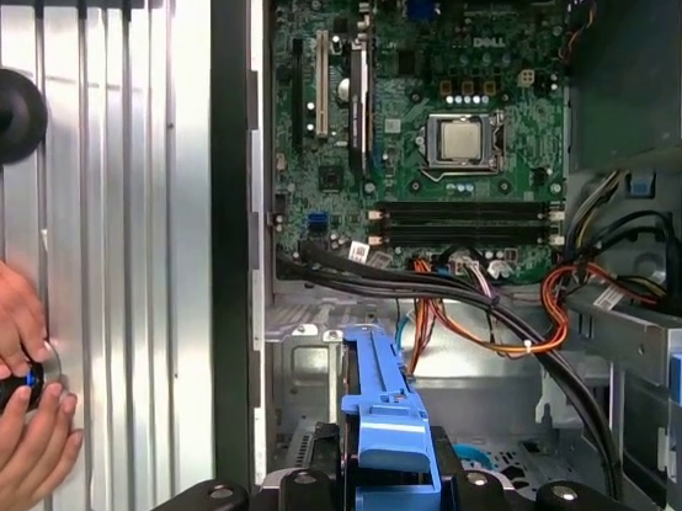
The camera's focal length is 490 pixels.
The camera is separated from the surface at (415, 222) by 40.7 cm.
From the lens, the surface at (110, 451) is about 45.2 cm away.
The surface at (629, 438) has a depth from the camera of 30.6 cm.
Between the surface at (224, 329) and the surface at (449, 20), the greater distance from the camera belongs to the surface at (449, 20).
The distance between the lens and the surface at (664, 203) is 40.9 cm.
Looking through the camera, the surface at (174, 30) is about 43.2 cm away.
